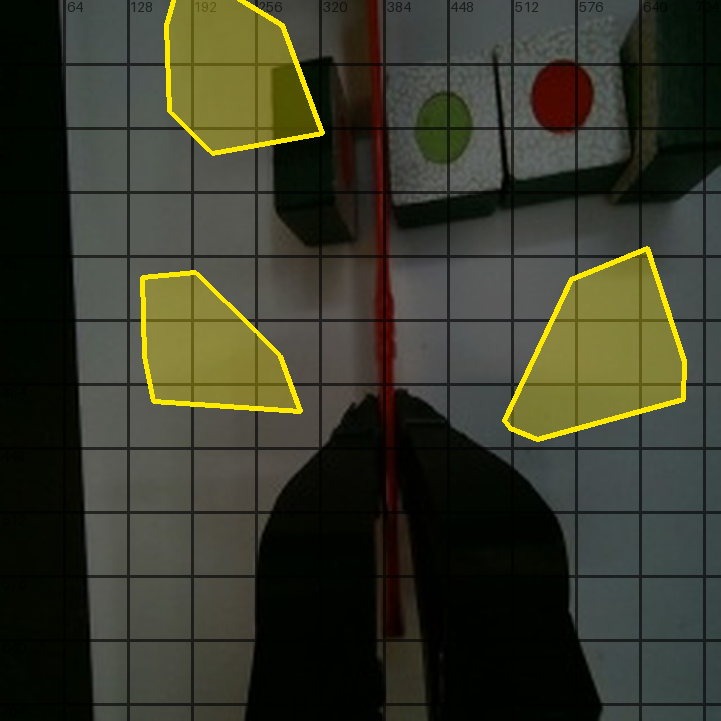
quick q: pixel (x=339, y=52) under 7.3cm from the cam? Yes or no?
No
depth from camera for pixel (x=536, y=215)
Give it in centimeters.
16
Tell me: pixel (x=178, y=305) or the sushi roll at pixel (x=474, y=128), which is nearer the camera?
sushi roll at pixel (x=474, y=128)
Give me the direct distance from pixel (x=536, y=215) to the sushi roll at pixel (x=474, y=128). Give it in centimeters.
4
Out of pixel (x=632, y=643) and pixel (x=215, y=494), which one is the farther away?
pixel (x=215, y=494)
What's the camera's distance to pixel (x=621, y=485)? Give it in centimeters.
15
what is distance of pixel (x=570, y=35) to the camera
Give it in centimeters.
13
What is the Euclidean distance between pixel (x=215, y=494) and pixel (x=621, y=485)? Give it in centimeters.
15
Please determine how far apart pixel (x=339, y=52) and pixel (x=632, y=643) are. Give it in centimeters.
19
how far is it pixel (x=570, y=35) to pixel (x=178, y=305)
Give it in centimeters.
16
